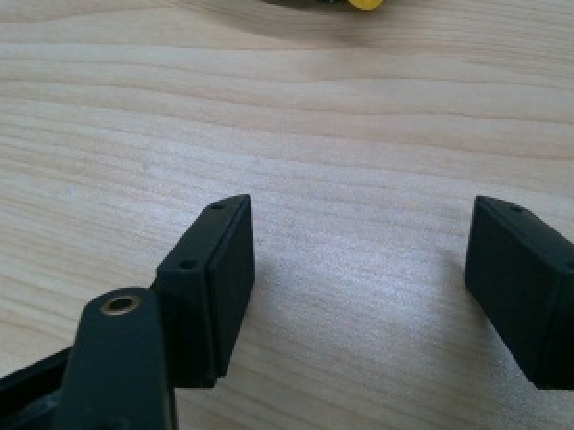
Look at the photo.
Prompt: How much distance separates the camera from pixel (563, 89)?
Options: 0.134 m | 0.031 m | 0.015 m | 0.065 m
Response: 0.134 m

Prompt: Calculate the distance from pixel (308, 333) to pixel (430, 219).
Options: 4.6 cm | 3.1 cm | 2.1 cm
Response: 4.6 cm

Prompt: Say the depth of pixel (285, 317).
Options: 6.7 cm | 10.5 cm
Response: 10.5 cm

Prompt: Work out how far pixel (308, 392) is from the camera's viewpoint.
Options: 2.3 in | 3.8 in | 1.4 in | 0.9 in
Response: 3.8 in

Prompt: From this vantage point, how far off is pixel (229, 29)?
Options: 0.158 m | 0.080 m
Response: 0.158 m

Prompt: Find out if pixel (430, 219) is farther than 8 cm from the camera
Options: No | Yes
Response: Yes

